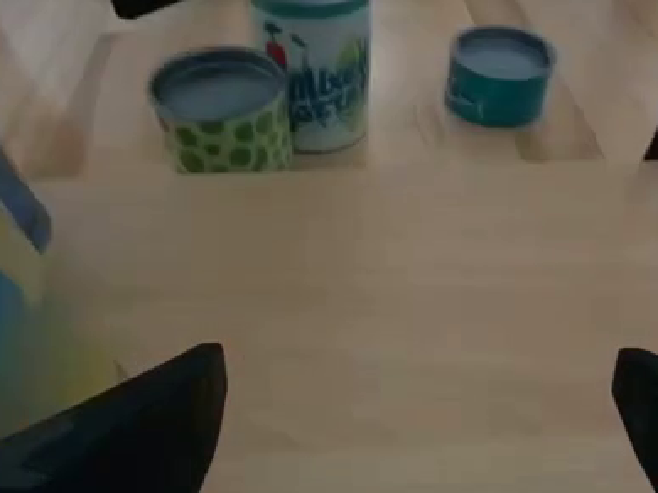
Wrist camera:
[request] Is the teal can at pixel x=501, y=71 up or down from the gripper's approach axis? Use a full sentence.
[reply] For pointing at the teal can at pixel x=501, y=71, the required vertical shift in the gripper frame is up.
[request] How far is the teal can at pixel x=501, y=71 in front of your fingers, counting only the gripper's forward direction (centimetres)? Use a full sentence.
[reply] The approach-axis offset between the TCP and the teal can at pixel x=501, y=71 is 24.9 cm.
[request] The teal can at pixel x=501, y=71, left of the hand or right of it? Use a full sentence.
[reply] In the photo, the teal can at pixel x=501, y=71 is found to the right of the gripper.
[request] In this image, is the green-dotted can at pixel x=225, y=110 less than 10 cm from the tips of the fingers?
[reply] No
